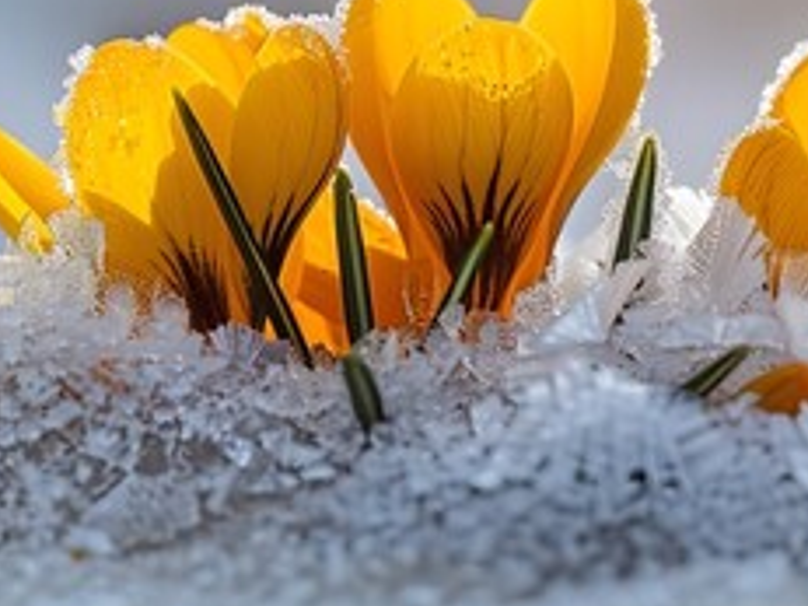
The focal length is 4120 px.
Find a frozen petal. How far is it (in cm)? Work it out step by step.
Pixel: (484, 152)
Edge pixels: (480, 19), (484, 306)
Size in pixels = √((484 - 480)² + (306 - 19)²) = 287 px
True size ≈ 3.2 cm
Depth = focal length × true size / size in pixels = 4120 × 3.2 / 287 = 45.9 cm
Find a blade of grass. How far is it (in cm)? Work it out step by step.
Pixel: (243, 236)
Edge pixels: (176, 92), (309, 366)
Size in pixels = √((309 - 176)² + (366 - 92)²) = 305 px
True size ≈ 3.4 cm
Depth = focal length × true size / size in pixels = 4120 × 3.4 / 305 = 45.9 cm
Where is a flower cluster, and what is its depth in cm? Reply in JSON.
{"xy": [494, 166], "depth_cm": 45.8}
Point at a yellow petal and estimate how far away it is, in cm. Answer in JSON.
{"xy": [390, 54], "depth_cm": 46.7}
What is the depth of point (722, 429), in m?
0.428
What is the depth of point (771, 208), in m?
0.461
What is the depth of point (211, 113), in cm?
45.7
